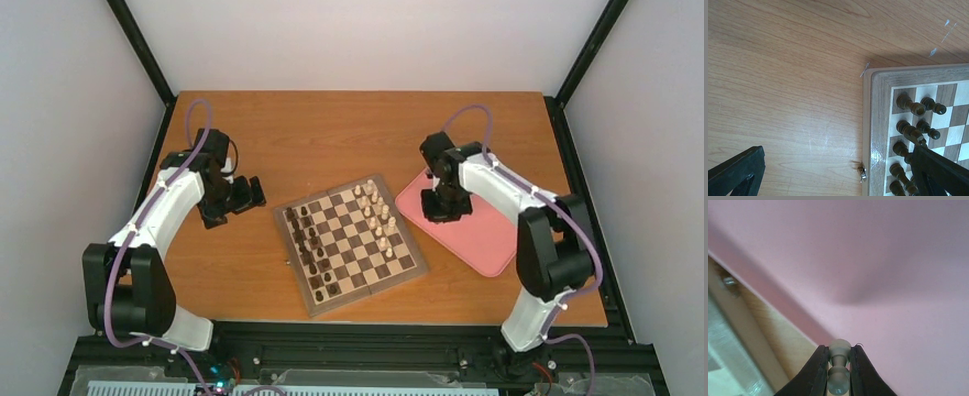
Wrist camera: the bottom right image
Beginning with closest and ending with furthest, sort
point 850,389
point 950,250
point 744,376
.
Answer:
point 850,389, point 950,250, point 744,376

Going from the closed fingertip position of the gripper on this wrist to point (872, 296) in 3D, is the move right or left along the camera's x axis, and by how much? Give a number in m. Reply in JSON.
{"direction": "right", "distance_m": 0.024}

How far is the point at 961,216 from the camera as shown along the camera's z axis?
0.318ft

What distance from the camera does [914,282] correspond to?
0.375 feet

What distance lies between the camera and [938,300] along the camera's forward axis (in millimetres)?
120

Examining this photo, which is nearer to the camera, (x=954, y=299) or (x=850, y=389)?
(x=850, y=389)

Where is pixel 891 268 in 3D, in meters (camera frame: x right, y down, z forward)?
(0.036, -0.020, 0.111)

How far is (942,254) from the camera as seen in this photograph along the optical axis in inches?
4.18

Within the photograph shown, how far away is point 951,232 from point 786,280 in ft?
0.377

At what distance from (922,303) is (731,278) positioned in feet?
0.464

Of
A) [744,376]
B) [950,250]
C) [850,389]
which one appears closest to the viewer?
[850,389]

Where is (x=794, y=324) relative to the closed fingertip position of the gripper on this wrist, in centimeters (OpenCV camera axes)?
(-3.3, -1.4, 2.1)

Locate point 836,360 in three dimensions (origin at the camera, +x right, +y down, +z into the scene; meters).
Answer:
(-0.001, 0.034, 0.087)

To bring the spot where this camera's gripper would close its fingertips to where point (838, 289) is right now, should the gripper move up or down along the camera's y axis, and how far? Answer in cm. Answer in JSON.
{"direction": "up", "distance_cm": 4.0}

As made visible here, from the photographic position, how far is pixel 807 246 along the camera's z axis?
106mm

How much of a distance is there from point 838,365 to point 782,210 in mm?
97

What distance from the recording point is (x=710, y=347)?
0.374ft

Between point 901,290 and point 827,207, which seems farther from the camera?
point 901,290

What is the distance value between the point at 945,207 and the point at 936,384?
15.5cm

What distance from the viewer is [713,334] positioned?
11.0 centimetres

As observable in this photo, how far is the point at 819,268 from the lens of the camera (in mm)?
112

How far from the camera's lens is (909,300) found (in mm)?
120

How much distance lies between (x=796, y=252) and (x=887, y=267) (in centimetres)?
6.3

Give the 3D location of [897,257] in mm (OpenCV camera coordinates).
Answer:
(39, -27, 108)

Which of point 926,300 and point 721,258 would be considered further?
point 926,300

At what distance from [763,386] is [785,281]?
8.8cm

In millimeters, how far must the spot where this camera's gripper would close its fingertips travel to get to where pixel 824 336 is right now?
36
